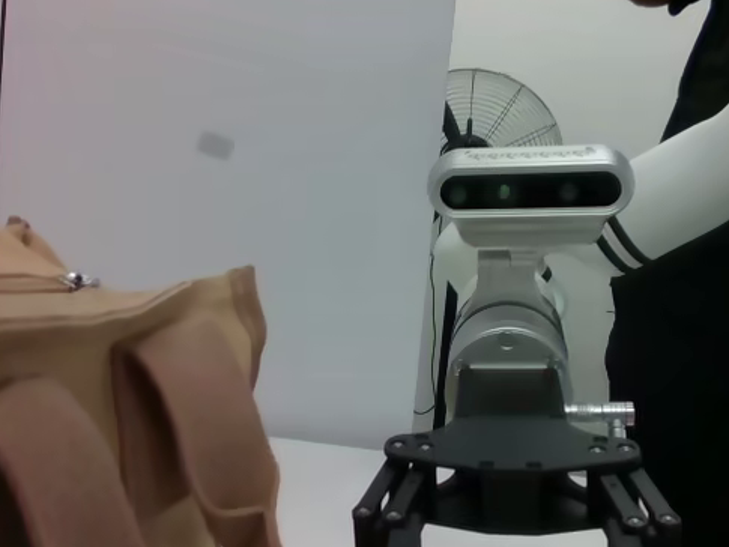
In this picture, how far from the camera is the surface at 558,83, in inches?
Roughly 114 in.
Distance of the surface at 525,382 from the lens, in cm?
Roughly 38 cm.
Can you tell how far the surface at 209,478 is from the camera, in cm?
Roughly 29 cm.
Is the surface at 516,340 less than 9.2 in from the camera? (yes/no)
No.
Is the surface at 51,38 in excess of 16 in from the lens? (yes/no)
Yes.
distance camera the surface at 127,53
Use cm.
Roughly 83 cm.
